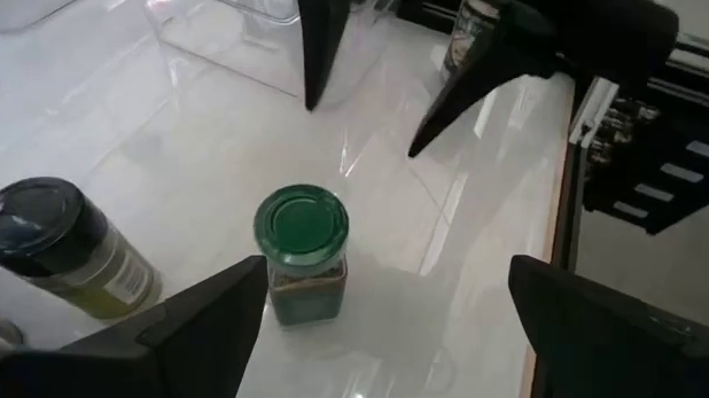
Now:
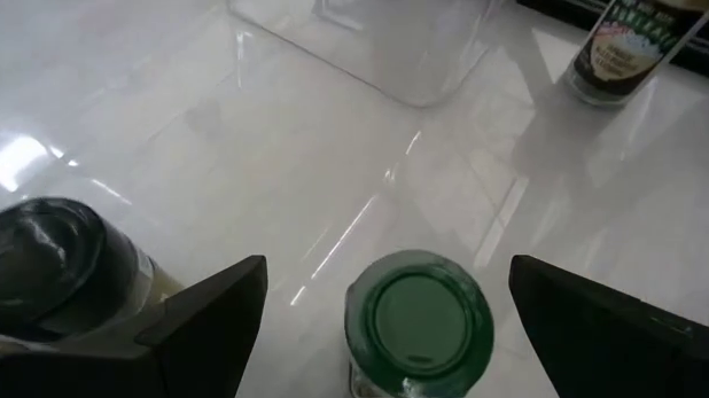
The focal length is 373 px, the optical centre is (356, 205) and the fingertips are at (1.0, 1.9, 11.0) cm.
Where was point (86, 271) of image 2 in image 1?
[67, 227]
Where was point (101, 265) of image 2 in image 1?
[81, 221]
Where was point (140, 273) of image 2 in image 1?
[108, 233]
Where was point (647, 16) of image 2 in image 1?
[479, 25]
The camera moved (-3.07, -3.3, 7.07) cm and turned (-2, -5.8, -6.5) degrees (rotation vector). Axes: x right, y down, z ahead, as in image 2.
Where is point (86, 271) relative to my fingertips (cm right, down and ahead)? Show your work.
Match in image 1: (67, 227)
Lens distortion: small
With the camera's turn undone = (67, 227) rotated by (2, 5.8, 6.5) degrees = (123, 184)
Disparity in y = 184 - 271 = -87 px
Pixels from centre = 184 - 205 = -21 px
Depth = (focal length * move down - pixels from centre * move ahead) / disparity = (373 * (-3.3) - (-21) * 7.07) / (-87) = (-1230.9 - (-148.47)) / (-87) = -1082.43 / (-87) = 12.4 cm
Right of the camera = (x - centre x) * depth / focal length = (86 - 356) * 12.4 / 373 = -9.0 cm
Down from the camera = (y - centre y) * depth / focal length = (271 - 205) * 12.4 / 373 = 2.2 cm
Offset = (right, down, depth) - fingertips = (-9.0, 2.2, 12.4) - (1.0, 1.9, 11.0) = (-10.0, 0.3, 1.4) cm
Is that point where the fingertips would close? no
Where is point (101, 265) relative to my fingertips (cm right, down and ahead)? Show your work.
Match in image 1: (81, 221)
Lens distortion: small
With the camera's turn undone = (81, 221) rotated by (2, 5.8, 6.5) degrees = (136, 180)
Disparity in y = 180 - 265 = -85 px
Pixels from centre = 180 - 205 = -25 px
Depth = (focal length * move down - pixels from centre * move ahead) / disparity = (373 * (-3.3) - (-25) * 7.07) / (-85) = (-1230.9 - (-176.75)) / (-85) = -1054.15 / (-85) = 12.4 cm
Right of the camera = (x - centre x) * depth / focal length = (101 - 356) * 12.4 / 373 = -8.5 cm
Down from the camera = (y - centre y) * depth / focal length = (265 - 205) * 12.4 / 373 = 2.0 cm
Offset = (right, down, depth) - fingertips = (-8.5, 2.0, 12.4) - (1.0, 1.9, 11.0) = (-9.5, 0.1, 1.4) cm
Is that point where the fingertips would close? no
